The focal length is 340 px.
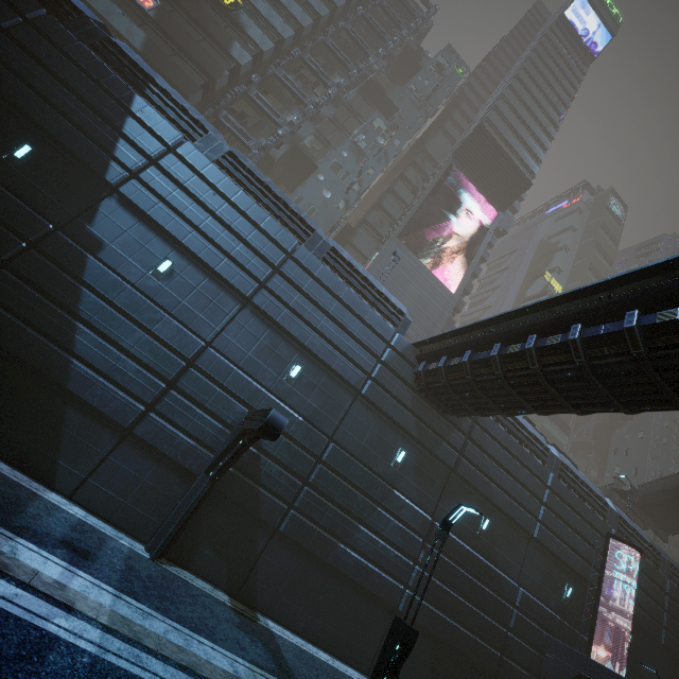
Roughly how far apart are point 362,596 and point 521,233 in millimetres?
85309

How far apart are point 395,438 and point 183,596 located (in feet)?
30.5

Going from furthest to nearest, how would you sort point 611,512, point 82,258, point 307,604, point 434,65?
point 434,65 > point 611,512 > point 307,604 > point 82,258

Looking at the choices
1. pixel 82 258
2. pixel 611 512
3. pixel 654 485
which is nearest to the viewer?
pixel 82 258

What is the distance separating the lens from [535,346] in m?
10.6

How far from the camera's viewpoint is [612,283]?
9195 mm

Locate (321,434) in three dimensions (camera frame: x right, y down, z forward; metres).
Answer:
(-0.69, 3.76, 13.46)

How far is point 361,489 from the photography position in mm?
13664

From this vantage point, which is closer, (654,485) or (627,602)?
(627,602)

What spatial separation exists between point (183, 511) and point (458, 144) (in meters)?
44.8

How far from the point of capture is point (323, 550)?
1246 centimetres

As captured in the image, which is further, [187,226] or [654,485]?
[654,485]

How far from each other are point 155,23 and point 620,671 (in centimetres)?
4902

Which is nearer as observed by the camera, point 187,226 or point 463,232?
point 187,226

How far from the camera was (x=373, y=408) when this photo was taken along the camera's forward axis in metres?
14.9

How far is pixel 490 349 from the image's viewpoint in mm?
12617

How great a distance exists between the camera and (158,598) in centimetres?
791

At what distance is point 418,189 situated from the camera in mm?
39656

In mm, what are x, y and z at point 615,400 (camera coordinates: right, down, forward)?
(7810, 1724, 9594)

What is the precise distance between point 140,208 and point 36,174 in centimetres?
311

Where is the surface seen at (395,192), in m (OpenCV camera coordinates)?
(6.24, -16.47, 38.06)

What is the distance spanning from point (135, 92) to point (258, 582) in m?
18.6

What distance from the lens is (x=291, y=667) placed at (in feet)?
29.7
